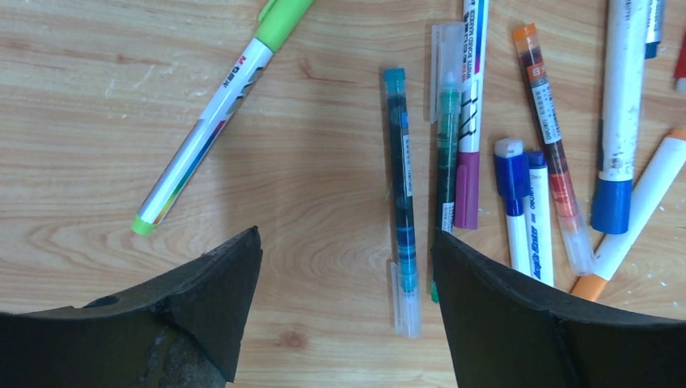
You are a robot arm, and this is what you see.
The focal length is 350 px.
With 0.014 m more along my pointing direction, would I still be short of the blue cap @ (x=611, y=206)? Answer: Yes
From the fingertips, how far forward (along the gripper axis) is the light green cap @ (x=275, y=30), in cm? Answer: 6.2 cm
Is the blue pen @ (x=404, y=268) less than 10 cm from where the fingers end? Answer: Yes
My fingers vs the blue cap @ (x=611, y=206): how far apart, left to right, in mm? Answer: Right: 144 mm
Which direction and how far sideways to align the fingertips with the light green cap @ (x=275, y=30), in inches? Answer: Left: 1.1 in
